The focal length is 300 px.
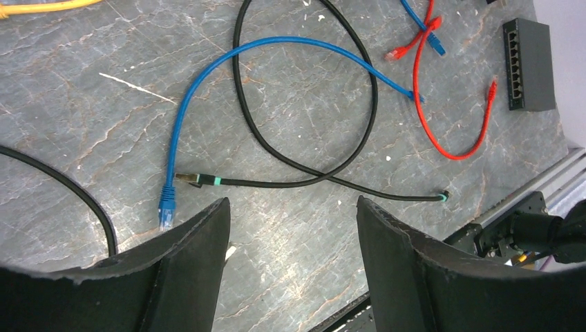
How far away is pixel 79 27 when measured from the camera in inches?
10.49

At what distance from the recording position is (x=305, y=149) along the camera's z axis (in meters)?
0.359

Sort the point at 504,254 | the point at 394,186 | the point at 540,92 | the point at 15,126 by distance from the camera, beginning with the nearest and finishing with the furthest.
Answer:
1. the point at 15,126
2. the point at 394,186
3. the point at 504,254
4. the point at 540,92

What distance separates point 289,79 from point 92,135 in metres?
0.209

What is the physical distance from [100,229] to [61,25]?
0.184 m

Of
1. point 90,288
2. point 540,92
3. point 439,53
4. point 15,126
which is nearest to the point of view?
point 90,288

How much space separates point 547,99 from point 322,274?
532mm

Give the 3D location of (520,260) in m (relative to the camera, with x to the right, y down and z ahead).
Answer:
(0.397, 0.167, 0.530)

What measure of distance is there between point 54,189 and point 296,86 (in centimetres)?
25.8

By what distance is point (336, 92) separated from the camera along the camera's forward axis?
38.1 centimetres

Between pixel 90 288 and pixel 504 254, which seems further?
pixel 504 254

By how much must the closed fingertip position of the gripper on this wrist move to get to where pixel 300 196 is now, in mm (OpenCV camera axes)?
(5, 16, 204)

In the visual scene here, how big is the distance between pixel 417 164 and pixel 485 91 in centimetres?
20.8

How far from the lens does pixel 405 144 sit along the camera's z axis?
0.427m

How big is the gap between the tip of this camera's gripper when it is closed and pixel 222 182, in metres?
0.171

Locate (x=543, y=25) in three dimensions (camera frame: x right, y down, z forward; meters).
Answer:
(0.453, -0.262, 0.548)

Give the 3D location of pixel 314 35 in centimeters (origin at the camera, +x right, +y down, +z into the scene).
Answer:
(2.1, -16.3, 37.0)

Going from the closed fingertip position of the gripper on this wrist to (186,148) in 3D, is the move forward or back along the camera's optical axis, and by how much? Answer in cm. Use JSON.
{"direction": "forward", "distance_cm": 15.2}

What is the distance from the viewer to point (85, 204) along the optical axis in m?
0.263

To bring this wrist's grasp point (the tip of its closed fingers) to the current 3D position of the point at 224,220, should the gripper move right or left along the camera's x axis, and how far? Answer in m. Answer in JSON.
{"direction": "left", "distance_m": 0.031}

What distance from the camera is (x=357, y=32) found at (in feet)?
1.307

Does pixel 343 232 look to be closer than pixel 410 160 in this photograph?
Yes

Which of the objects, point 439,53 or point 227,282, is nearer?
point 227,282

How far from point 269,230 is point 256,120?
0.405 ft

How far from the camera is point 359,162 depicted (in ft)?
1.285

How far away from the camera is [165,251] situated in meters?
0.083

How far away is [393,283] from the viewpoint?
9.4 centimetres
